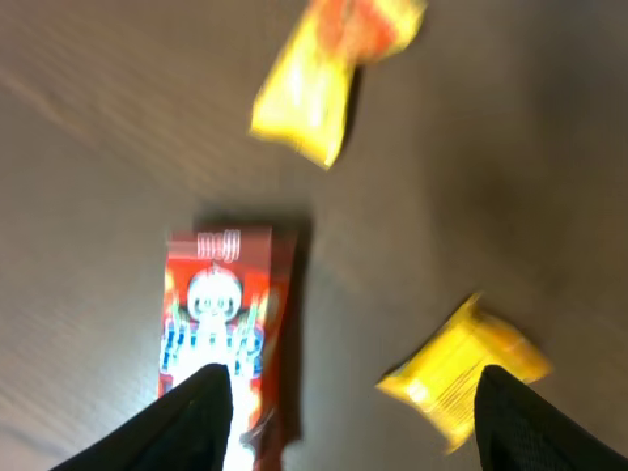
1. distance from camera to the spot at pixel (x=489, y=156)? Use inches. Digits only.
11.0
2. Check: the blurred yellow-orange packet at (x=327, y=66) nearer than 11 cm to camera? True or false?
false
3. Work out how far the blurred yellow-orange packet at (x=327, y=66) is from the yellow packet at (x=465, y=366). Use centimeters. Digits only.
20.1
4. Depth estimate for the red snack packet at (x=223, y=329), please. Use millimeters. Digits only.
237
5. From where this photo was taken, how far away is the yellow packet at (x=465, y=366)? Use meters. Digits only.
0.247
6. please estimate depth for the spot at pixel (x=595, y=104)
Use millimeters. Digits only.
276
